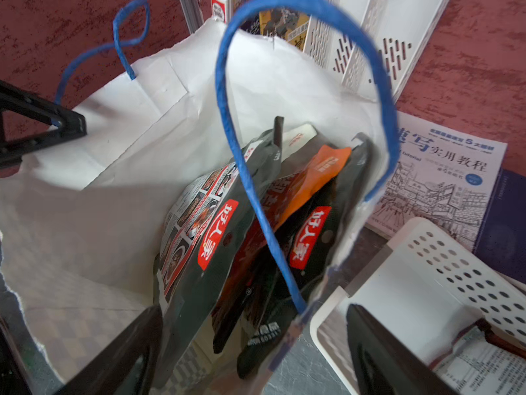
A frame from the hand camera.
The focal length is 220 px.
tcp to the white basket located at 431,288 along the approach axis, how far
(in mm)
Roughly 173 millimeters

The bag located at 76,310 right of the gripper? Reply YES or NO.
NO

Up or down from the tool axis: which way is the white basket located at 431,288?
Down

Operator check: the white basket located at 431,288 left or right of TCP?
Right

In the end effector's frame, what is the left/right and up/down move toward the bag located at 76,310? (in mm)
120 millimeters left / 46 millimeters down

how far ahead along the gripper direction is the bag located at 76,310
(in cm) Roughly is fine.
Roughly 4 centimeters

